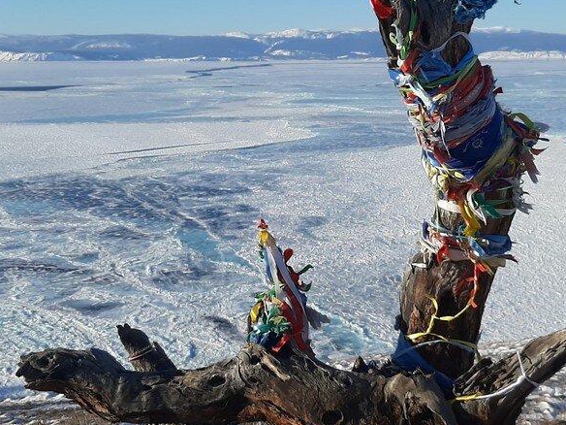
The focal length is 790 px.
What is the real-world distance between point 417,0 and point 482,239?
2.85 feet

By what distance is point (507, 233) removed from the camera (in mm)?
2798

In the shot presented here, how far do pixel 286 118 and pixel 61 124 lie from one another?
487 inches

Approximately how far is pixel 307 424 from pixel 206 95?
6423 centimetres

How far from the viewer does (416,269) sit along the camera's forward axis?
2.93 metres

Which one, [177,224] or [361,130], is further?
[361,130]

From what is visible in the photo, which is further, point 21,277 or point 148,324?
point 21,277

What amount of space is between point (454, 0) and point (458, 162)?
54 centimetres

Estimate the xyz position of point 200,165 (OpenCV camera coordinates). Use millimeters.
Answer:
(-3070, -1783, 30753)

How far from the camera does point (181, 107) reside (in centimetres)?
5535

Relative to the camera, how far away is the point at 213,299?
16.1 metres

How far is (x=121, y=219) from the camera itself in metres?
22.5

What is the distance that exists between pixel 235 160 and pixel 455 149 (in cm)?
2927

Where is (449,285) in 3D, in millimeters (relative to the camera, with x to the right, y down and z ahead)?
(611, 270, 2867)

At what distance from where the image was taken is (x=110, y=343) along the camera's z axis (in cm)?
1402

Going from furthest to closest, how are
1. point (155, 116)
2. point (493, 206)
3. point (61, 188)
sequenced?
1. point (155, 116)
2. point (61, 188)
3. point (493, 206)

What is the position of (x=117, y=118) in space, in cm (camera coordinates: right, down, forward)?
(-960, -552, 4858)

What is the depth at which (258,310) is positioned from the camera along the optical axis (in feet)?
10.0

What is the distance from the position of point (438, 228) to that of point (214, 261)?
15838mm

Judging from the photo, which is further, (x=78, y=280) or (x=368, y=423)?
(x=78, y=280)

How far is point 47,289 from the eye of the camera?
16839 mm

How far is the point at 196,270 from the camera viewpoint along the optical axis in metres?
17.9

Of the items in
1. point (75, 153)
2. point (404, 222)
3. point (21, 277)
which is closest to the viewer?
point (21, 277)
